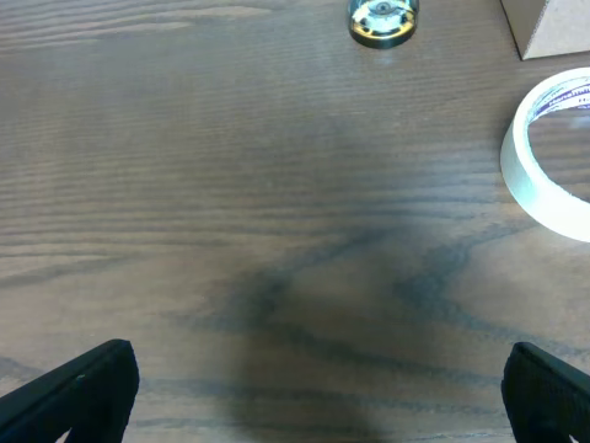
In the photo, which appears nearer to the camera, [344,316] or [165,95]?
[344,316]

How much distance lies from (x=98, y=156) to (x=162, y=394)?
0.515ft

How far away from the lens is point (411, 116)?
0.771ft

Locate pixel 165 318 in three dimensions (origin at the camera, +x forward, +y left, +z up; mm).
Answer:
(214, 68, -51)

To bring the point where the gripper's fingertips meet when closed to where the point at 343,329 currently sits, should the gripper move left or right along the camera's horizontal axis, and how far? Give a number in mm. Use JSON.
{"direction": "right", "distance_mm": 20}

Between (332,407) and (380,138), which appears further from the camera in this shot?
(380,138)

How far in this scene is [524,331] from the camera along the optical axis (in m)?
0.178

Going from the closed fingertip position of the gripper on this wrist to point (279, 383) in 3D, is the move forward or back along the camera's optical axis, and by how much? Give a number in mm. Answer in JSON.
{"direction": "forward", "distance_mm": 95}

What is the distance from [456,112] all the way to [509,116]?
29 millimetres

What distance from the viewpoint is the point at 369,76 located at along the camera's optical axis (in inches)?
9.91

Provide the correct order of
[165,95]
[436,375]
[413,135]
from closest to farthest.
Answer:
[436,375]
[413,135]
[165,95]

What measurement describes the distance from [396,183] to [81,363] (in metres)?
0.177

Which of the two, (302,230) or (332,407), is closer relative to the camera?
(332,407)

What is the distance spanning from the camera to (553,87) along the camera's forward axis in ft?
0.653

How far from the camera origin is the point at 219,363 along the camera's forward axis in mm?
199

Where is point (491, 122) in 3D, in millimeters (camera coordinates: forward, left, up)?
(224, -113, 57)

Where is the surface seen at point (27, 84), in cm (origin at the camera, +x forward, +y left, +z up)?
(30.7, 19.9, 10.2)

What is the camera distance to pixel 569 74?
0.200 meters

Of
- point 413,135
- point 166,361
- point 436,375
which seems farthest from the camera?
point 413,135

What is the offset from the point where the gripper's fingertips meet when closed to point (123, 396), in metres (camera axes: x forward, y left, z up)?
(-0.002, 0.043, -0.006)

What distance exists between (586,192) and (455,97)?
89 mm

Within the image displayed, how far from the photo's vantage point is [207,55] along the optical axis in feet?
0.936

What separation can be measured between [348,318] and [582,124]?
0.553ft

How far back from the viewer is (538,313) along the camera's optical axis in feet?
0.589

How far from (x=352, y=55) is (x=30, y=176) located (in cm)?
22.6

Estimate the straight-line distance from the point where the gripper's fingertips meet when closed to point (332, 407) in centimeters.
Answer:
10.1

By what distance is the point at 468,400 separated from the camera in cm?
17.2
